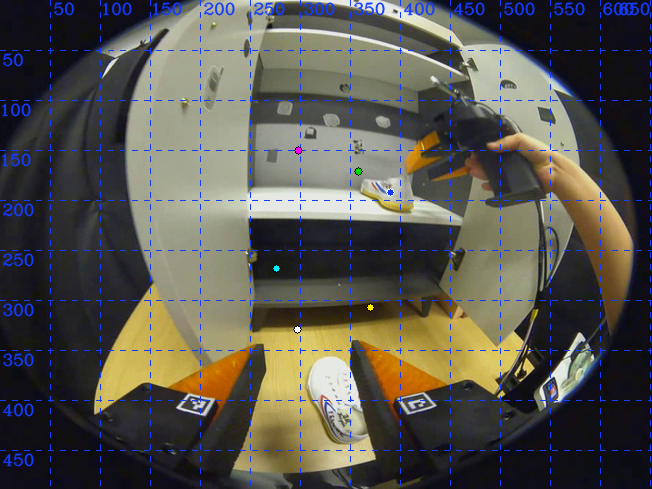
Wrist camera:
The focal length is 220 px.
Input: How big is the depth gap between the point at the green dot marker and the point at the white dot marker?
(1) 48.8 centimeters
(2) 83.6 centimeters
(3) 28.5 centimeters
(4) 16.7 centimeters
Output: 4
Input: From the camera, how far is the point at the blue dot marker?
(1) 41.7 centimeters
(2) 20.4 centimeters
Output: 1
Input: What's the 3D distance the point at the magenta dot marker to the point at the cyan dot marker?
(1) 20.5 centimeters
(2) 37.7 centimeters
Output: 2
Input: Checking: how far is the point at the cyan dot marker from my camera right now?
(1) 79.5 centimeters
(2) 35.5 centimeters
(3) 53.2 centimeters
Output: 3
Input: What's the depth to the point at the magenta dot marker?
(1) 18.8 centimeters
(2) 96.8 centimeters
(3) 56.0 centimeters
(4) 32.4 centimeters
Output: 3
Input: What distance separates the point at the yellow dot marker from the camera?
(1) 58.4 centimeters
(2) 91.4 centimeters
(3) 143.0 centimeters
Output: 1
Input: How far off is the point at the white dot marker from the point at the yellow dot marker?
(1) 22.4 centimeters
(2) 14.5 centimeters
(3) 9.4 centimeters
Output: 1
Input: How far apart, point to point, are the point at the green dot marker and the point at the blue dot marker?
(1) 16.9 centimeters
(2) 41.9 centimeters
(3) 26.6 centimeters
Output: 3
